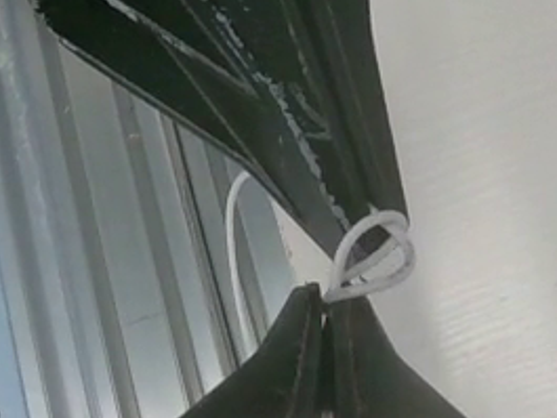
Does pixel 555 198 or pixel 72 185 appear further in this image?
pixel 72 185

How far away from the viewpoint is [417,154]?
0.350 meters

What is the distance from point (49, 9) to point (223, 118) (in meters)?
0.037

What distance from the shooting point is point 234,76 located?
14.0cm

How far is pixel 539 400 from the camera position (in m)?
0.314

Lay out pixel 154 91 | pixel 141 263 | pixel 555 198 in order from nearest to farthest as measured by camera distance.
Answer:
1. pixel 154 91
2. pixel 555 198
3. pixel 141 263

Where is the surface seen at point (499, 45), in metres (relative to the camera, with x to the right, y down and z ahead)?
(0.097, -0.072, 0.355)

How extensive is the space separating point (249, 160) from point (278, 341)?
0.046m

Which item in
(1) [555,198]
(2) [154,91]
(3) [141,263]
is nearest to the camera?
(2) [154,91]

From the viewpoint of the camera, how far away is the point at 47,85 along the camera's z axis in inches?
15.65

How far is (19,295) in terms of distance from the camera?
14.66 inches

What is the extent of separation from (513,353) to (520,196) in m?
0.065

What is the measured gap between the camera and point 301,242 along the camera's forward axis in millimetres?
353

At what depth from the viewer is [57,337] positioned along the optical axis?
0.363 m

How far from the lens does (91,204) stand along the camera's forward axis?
377mm

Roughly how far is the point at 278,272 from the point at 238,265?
1.8cm

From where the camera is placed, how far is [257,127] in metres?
0.146

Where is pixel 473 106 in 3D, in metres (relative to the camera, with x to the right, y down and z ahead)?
(0.084, -0.044, 0.350)

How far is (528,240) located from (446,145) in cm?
5.3

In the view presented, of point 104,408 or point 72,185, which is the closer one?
point 104,408

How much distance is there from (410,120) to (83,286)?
0.161m

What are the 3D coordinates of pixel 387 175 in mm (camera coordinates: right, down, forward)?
(19, -6, 140)

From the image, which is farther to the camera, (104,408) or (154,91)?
(104,408)
